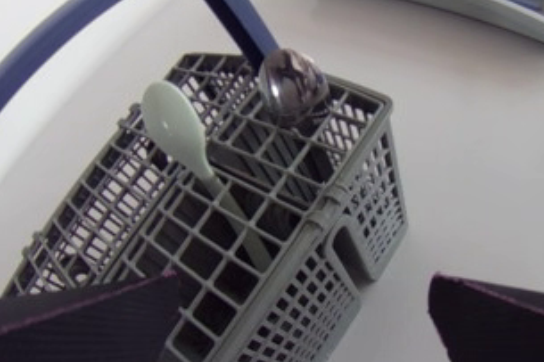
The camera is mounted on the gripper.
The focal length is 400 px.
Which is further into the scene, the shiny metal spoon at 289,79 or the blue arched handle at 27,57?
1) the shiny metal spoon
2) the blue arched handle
1

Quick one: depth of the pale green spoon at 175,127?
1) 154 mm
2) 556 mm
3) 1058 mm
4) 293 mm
1

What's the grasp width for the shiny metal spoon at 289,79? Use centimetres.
2.7 cm

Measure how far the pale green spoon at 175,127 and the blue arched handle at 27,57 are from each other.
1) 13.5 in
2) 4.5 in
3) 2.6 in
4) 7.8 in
3

